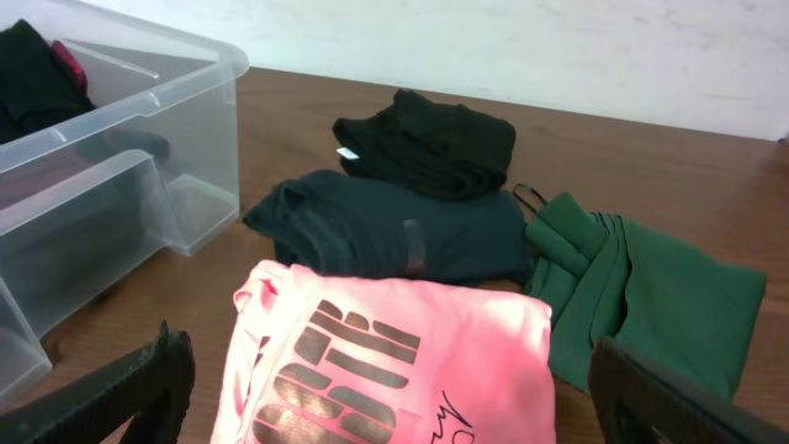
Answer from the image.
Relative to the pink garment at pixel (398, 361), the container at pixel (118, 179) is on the left in the image.
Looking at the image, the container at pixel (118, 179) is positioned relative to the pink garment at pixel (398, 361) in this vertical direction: up.
